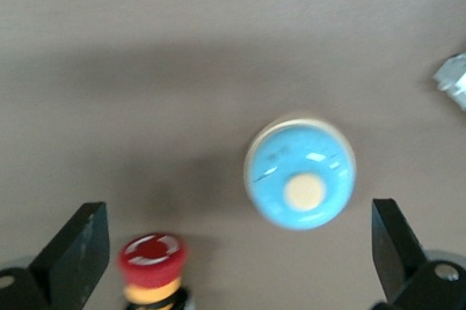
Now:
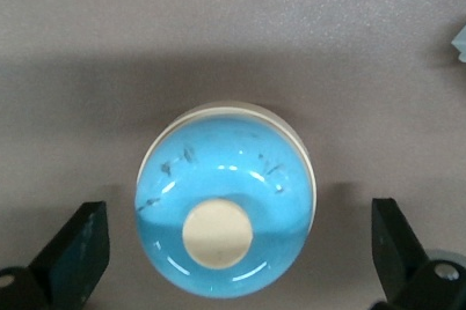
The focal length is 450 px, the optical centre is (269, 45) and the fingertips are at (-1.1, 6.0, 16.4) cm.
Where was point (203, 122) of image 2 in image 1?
[288, 130]
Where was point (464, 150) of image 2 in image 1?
[441, 142]
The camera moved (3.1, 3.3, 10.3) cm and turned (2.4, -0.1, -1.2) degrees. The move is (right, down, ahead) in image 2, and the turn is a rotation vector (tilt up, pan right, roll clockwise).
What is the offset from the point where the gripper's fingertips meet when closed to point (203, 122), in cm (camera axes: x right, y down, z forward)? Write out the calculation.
In image 1: (288, 130)
Lens distortion: small
Corrected for the turn = (288, 130) rotated by (-2.4, 0.1, 1.2) degrees = (287, 150)
Shift in x = 287 − 203 = 84 px
Pixels from centre = 287 − 269 = 18 px
Depth = (focal length × move right − pixels from centre × move ahead) / shift = (450 × 3.1 − 18 × 10.3) / 84 = (1395 − 185.4) / 84 = 1209.6 / 84 = 14.4 cm
Right of the camera = (x − centre x) × depth / focal length = (203 − 269) × 14.4 / 450 = -2.1 cm
Down from the camera = (y − centre y) × depth / focal length = (122 − 45) × 14.4 / 450 = 2.5 cm
From the fingertips = (right, down, depth) − fingertips = (-2.1, 2.5, 14.4) − (-1.1, 6.0, 16.4) = (-1.0, -3.5, -2.0) cm
Between the fingers? no
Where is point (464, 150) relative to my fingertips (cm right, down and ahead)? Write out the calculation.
In image 1: (441, 142)
Lens distortion: small
Corrected for the turn = (441, 142) rotated by (-2.4, 0.1, 1.2) degrees = (441, 166)
Shift in x = 441 − 464 = -23 px
Pixels from centre = 441 − 269 = 172 px
Depth = (focal length × move right − pixels from centre × move ahead) / shift = (450 × 3.1 − 172 × 10.3) / (-23) = (1395 − 1771.6) / (-23) = -376.6 / (-23) = 16.4 cm
Right of the camera = (x − centre x) × depth / focal length = (464 − 269) × 16.4 / 450 = 7.1 cm
Down from the camera = (y − centre y) × depth / focal length = (150 − 45) × 16.4 / 450 = 3.8 cm
From the fingertips = (right, down, depth) − fingertips = (7.1, 3.8, 16.4) − (-1.1, 6.0, 16.4) = (8.2, -2.2, 0.0) cm
Between the fingers? no
